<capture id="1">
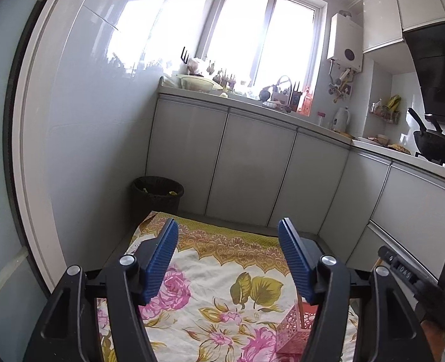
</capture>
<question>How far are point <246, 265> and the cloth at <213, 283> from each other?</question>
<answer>Best guess: 0.122 metres.</answer>
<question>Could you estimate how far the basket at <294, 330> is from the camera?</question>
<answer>Estimated at 0.241 metres.</answer>
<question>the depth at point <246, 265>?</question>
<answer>That's 0.501 metres.</answer>
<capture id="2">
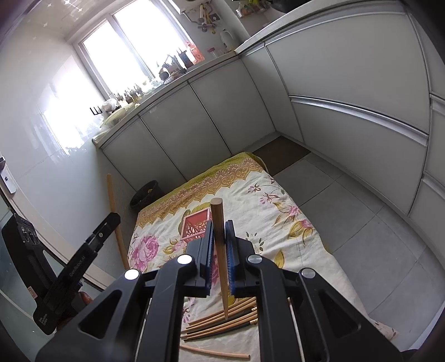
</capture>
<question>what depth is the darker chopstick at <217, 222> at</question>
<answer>Looks like 0.111 metres.</answer>
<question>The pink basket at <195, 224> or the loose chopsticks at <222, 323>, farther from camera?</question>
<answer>The pink basket.</answer>
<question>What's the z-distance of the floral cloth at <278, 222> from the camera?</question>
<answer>The floral cloth at <278, 222> sits about 0.390 metres away.</answer>
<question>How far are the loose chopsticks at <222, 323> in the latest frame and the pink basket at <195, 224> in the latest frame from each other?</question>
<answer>Roughly 0.251 metres in a straight line.</answer>
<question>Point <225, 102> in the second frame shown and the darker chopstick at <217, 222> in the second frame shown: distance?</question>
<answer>Roughly 1.142 metres in a straight line.</answer>
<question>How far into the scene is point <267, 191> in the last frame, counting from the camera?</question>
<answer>Close to 0.493 metres.</answer>
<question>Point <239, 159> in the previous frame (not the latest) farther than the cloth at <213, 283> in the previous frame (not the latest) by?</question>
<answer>Something like 0.657 metres.</answer>
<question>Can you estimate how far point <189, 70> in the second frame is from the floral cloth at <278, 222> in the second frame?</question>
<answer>Around 1.525 metres.</answer>
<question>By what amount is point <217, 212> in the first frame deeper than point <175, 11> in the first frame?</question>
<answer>Estimated 0.470 metres.</answer>
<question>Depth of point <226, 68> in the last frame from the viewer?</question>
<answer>Somewhere near 0.963 metres.</answer>
